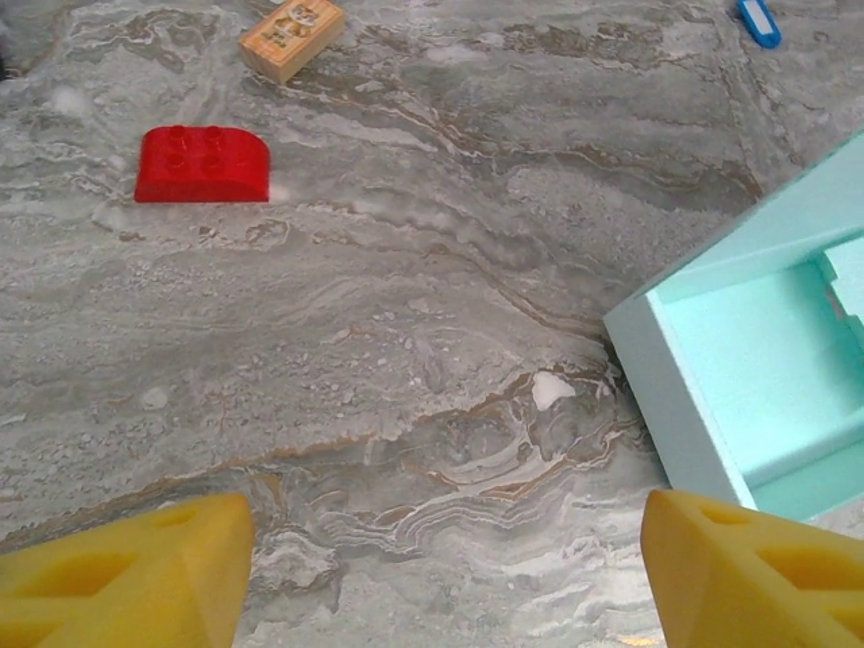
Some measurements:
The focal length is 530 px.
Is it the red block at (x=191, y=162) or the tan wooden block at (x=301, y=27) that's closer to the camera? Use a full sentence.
In the depth comparison of the red block at (x=191, y=162) and the tan wooden block at (x=301, y=27), the closer one is the red block.
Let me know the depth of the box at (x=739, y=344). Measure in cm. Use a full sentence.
The distance from the camera to the box at (x=739, y=344) is 28.2 cm.
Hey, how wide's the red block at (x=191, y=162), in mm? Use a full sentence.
From the image, the width of the red block at (x=191, y=162) is estimated at 36 mm.
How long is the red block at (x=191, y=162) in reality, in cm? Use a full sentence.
At its longest, the red block at (x=191, y=162) measures roughly 6.0 cm.
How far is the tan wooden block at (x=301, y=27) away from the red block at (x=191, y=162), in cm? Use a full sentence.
In the real scene, the tan wooden block at (x=301, y=27) and the red block at (x=191, y=162) are separated by 11.3 cm, point to point.
